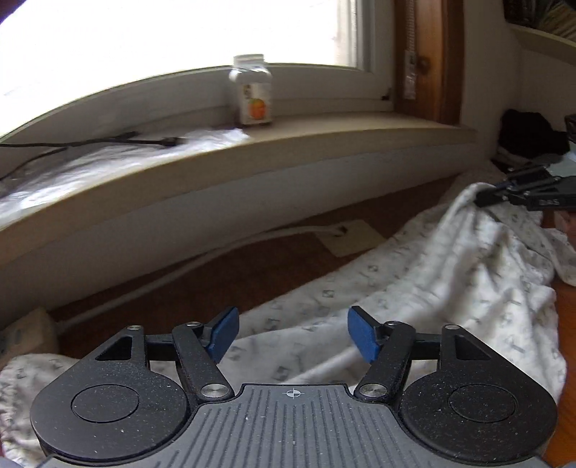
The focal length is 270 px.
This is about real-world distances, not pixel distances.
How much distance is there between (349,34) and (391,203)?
1.018 feet

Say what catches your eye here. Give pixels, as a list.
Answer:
- white cable [161, 280]

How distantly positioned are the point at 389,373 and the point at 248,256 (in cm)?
21.0

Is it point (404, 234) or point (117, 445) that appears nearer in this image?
point (117, 445)

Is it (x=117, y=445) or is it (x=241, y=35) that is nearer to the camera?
(x=117, y=445)

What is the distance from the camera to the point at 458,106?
371mm

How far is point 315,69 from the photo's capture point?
13.03 inches

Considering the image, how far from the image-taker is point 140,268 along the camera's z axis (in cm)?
23.2

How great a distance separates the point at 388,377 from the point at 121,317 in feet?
0.713

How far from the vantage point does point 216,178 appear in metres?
0.202

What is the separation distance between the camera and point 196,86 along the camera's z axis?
0.866ft

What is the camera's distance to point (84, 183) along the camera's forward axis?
15.5 cm

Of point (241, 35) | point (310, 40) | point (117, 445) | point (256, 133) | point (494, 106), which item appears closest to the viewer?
point (117, 445)

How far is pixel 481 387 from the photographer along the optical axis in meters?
0.051

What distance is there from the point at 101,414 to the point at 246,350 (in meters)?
0.134

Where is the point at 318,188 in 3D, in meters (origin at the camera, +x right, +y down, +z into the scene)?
(0.028, -0.068, 0.315)

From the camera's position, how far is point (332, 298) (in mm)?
206

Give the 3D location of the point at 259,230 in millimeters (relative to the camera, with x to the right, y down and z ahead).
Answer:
(-39, -16, 300)
